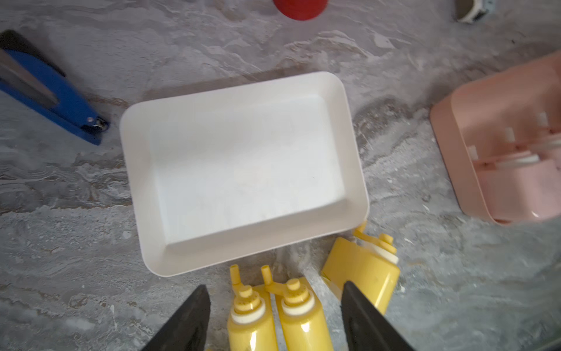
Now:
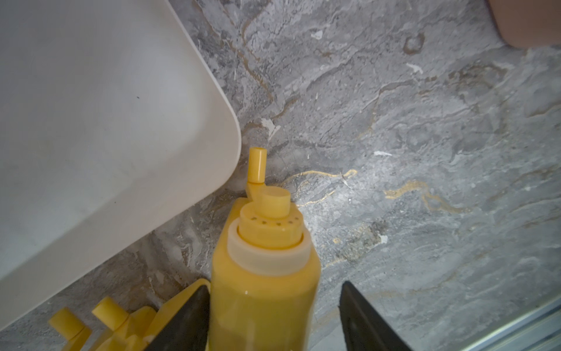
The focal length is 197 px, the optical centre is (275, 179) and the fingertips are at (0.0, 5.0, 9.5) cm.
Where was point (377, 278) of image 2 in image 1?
[395, 314]
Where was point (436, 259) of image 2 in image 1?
[428, 314]
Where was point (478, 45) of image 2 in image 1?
[451, 208]
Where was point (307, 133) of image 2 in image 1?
[377, 218]
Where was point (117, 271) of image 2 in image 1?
[259, 256]
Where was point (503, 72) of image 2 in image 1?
[461, 222]
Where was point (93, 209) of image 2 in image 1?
[268, 218]
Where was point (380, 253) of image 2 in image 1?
[399, 297]
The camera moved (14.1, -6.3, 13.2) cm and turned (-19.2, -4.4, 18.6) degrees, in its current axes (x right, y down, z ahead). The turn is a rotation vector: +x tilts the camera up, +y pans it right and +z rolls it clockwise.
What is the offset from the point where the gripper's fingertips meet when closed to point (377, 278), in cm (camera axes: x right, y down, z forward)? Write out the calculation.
Match in image 1: (395, 314)
Lens distortion: small, but non-square pixels can throw off triangulation
Estimated depth ≈ 16.9 cm
Right of the camera ≈ 8.8 cm
Down from the camera ≈ 8.0 cm
Offset = (right, down, depth) − fingertips = (8.8, 8.0, 16.9) − (0.0, 5.0, 9.5) = (8.8, 3.0, 7.4) cm
Between the fingers? no
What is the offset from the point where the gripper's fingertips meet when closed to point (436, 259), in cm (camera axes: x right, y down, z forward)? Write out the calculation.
Match in image 1: (428, 314)
Lens distortion: small, but non-square pixels can throw off triangulation
Estimated depth ≈ 16.8 cm
Right of the camera ≈ 13.8 cm
Down from the camera ≈ 6.4 cm
Offset = (right, down, depth) − fingertips = (13.8, 6.4, 16.8) − (0.0, 5.0, 9.5) = (13.8, 1.4, 7.3) cm
Between the fingers? no
